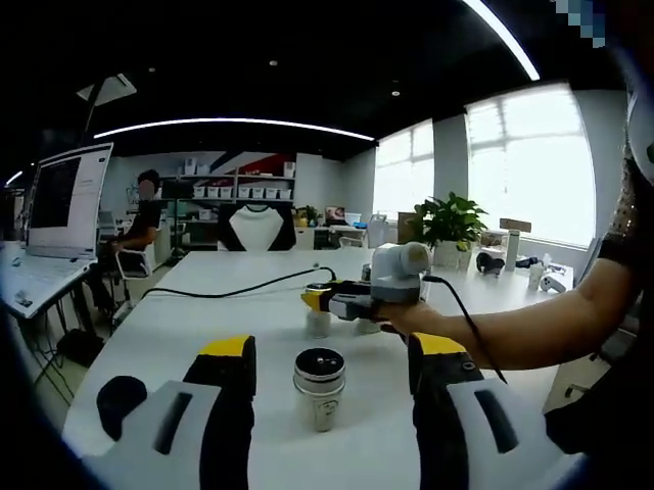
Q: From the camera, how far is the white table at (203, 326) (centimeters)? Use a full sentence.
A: Along the camera's viewing axis, the white table at (203, 326) is 33.3 centimeters out.
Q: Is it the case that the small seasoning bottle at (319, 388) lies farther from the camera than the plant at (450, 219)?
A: No
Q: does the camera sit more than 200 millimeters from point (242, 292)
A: Yes
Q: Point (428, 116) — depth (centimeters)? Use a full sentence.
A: In camera coordinates, point (428, 116) has a depth of 279.5 centimeters.
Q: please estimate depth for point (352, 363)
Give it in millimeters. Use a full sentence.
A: The range from the camera to point (352, 363) is 283 millimeters.
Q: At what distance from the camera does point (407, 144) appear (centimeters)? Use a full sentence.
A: From the lens, point (407, 144) is about 347.9 centimeters away.
